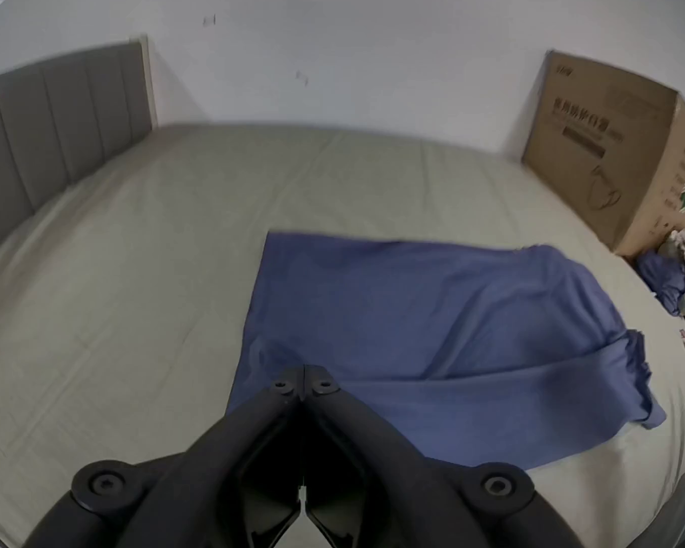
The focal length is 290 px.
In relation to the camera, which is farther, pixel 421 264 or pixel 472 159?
pixel 472 159

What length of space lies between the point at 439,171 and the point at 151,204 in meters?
0.696

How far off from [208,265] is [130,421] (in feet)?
0.742

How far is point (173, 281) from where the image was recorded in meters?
0.329

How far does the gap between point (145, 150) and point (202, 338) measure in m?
0.716

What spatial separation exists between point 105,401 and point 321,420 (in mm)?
269

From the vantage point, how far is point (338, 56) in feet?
2.483

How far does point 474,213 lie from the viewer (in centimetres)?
56.1

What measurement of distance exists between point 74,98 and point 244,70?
57.1cm

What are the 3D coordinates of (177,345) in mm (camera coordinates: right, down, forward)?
(-174, 81, 267)

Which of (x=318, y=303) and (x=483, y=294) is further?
(x=483, y=294)

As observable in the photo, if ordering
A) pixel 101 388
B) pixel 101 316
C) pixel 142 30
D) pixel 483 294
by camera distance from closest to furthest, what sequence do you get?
pixel 101 388 < pixel 101 316 < pixel 483 294 < pixel 142 30

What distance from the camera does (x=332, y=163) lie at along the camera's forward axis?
0.657 metres

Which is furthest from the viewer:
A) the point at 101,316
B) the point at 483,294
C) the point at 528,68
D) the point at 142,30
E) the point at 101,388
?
the point at 528,68

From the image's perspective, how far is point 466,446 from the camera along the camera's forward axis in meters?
0.235

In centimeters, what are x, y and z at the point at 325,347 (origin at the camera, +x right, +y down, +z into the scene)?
(-1.7, 7.8, 30.0)

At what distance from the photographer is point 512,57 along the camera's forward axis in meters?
0.727

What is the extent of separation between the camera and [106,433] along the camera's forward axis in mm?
180

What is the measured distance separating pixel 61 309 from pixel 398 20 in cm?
112.7

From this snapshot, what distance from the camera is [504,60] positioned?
738 millimetres

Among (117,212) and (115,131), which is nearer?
(117,212)

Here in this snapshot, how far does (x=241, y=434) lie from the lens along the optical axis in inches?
2.60

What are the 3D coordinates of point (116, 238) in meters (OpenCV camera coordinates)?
(-0.371, -0.051, 0.369)
